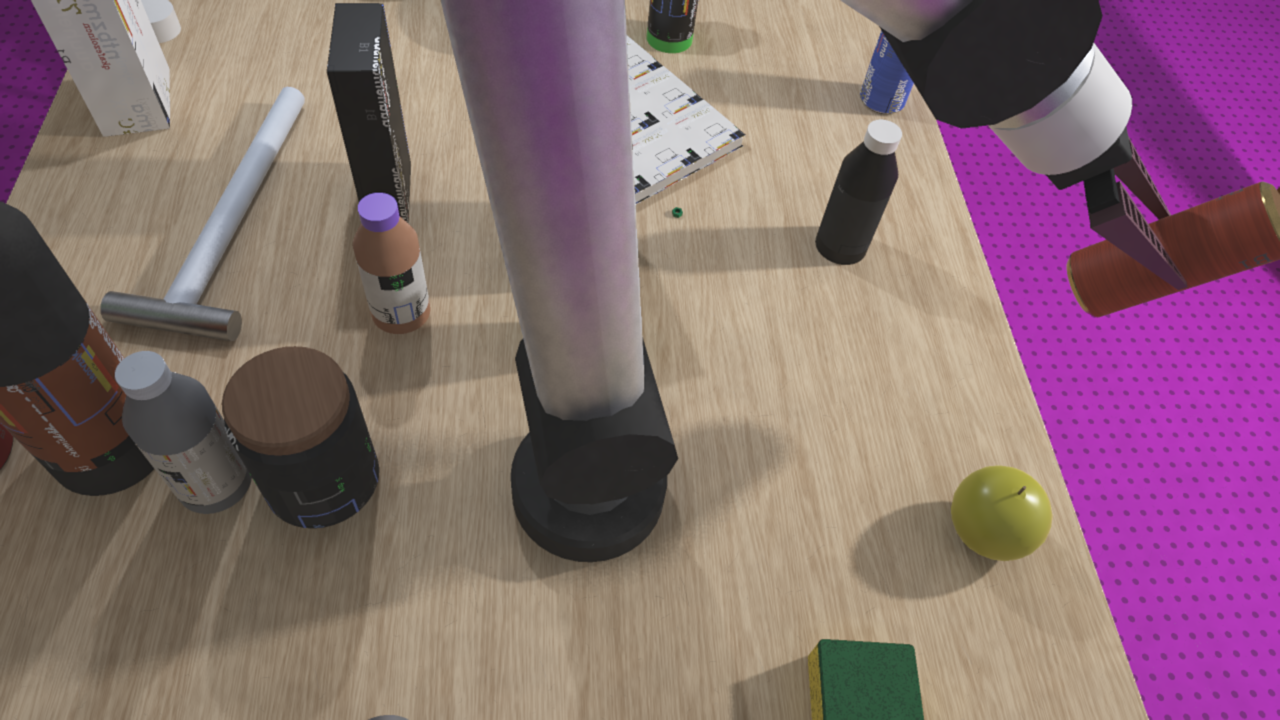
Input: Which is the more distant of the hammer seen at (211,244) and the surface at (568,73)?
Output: the hammer seen at (211,244)
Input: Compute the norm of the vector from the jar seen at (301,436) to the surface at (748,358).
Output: 395 millimeters
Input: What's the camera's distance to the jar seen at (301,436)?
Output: 604 millimeters
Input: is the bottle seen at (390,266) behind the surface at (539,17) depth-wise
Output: yes
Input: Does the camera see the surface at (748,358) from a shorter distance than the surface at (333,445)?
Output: no
